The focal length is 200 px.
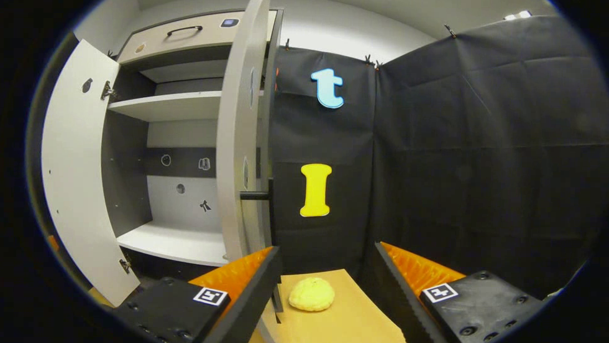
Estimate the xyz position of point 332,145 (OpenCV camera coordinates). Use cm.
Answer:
(16.5, -17.3, 114.6)

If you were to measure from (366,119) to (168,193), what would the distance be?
3.902 ft

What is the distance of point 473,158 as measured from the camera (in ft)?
1.853

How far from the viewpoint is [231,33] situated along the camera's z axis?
1.226 ft

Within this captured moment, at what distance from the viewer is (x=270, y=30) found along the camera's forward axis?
392 millimetres

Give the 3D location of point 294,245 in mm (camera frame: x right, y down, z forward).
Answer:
(-66, 510, 1135)

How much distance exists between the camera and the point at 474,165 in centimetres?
55.8

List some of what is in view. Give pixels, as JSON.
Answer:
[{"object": "wooden table", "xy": [346, 333]}]

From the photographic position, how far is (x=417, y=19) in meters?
1.739

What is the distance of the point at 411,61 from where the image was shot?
0.847 metres

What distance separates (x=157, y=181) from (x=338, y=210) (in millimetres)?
985

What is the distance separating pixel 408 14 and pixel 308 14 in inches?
62.87

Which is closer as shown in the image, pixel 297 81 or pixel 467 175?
pixel 467 175

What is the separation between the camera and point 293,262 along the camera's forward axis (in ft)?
3.734

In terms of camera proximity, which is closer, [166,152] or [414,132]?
[166,152]

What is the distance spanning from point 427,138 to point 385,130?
335 mm

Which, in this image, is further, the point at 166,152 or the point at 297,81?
the point at 297,81

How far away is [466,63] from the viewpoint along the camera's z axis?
1.677 feet
